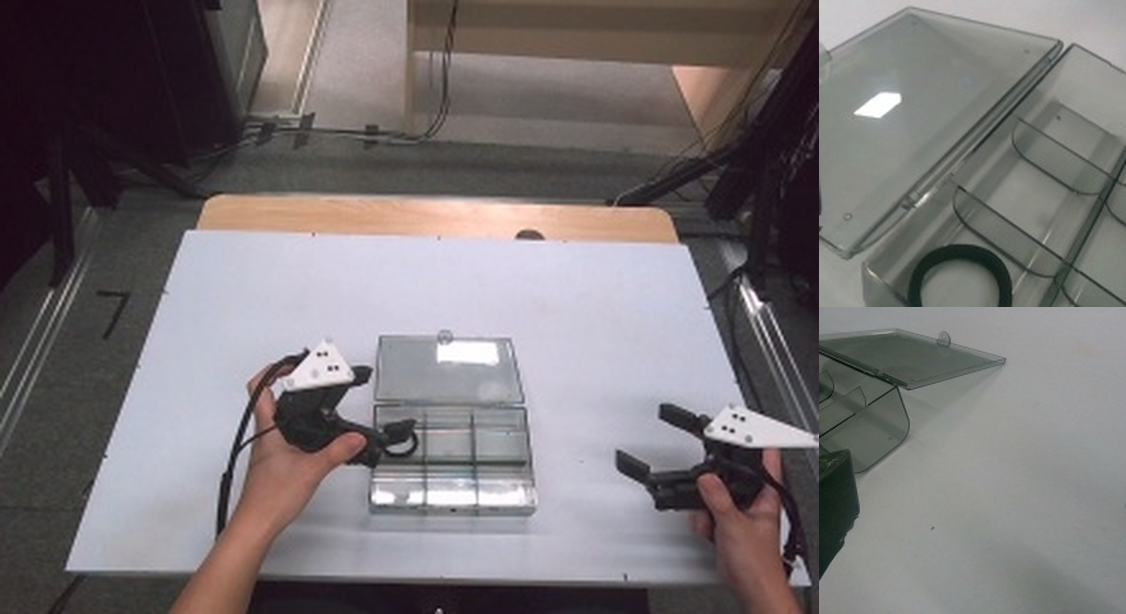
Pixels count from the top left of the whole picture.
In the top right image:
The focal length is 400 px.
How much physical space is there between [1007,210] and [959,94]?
8.7 centimetres

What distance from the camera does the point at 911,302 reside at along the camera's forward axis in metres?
0.164

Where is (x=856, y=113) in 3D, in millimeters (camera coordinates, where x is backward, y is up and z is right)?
(-227, 24, -67)

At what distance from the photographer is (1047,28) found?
327mm

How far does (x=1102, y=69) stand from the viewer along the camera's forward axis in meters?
0.242

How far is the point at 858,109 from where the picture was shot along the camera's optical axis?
22.9 centimetres

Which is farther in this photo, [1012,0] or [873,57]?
[1012,0]

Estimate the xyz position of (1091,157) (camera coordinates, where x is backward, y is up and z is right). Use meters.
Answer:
(-0.243, -0.002, 0.071)

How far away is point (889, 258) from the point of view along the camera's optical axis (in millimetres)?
172

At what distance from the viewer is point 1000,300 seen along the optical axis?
174 mm

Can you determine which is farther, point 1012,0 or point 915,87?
point 1012,0

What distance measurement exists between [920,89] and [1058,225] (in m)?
0.117

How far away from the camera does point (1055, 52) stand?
0.232 meters

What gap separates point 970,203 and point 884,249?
52 millimetres

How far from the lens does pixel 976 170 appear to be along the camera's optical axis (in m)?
0.218

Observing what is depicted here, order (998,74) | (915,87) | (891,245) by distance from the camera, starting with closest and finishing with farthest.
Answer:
(891,245) → (915,87) → (998,74)

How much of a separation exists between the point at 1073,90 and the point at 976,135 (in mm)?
121
